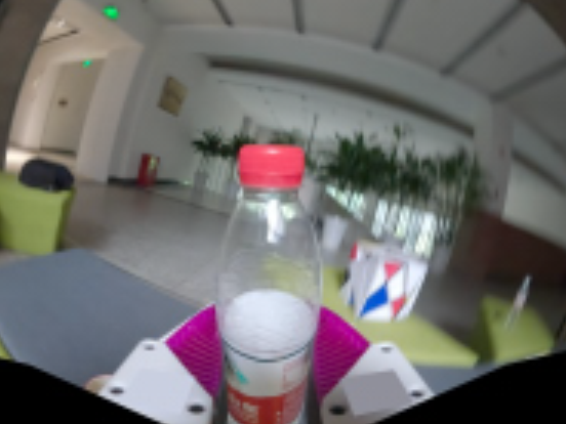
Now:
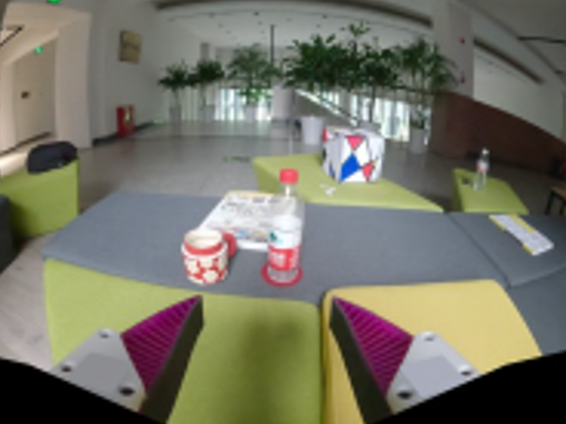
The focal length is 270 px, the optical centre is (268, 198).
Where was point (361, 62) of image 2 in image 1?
[399, 169]
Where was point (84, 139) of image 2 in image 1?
[101, 173]
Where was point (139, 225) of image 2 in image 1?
[72, 309]
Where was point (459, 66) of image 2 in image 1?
[495, 179]
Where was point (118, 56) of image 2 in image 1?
[158, 101]
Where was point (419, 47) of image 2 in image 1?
[459, 159]
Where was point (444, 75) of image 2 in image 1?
[479, 190]
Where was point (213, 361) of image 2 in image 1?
out of view
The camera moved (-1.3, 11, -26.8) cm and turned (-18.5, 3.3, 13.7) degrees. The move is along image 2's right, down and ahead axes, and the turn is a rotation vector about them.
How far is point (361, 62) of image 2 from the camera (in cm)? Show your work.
Match in image 1: (399, 169)
Lens distortion: too large to triangulate
Depth by eye ≈ 350.5 cm
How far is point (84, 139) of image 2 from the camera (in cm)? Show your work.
Match in image 1: (101, 173)
Lens distortion: too large to triangulate
Depth by eye ≈ 385.9 cm
